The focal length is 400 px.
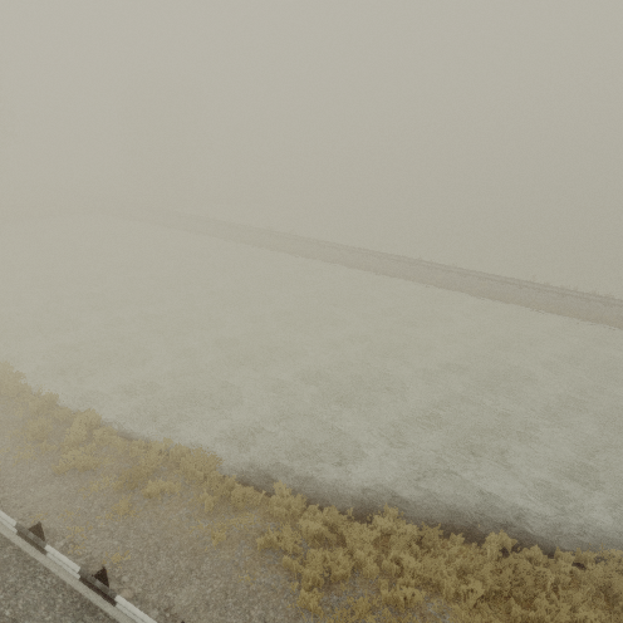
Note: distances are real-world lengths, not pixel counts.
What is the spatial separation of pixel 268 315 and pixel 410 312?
9.83 metres

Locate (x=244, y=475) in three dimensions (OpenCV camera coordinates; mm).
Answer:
(-2014, 4919, 11767)

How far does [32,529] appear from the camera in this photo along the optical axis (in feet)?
26.9

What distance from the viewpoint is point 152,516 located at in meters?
9.82

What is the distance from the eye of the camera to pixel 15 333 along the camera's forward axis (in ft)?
63.0

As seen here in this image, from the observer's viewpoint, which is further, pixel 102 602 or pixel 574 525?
pixel 574 525

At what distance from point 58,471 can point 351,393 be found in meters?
10.7

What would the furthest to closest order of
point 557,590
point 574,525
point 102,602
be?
point 574,525, point 557,590, point 102,602

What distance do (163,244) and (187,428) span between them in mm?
29119

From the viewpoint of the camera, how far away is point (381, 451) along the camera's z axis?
13.6m

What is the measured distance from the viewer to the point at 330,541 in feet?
31.4

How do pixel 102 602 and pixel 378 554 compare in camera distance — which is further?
pixel 378 554

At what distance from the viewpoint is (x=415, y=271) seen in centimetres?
3346

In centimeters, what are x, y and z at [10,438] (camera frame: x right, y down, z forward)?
(-912, 388, 1186)

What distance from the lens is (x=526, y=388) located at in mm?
18744

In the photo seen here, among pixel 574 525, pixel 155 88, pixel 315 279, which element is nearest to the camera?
pixel 574 525

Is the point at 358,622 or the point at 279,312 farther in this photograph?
the point at 279,312

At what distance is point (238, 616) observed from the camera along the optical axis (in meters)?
7.86

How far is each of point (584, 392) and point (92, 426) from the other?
68.4ft
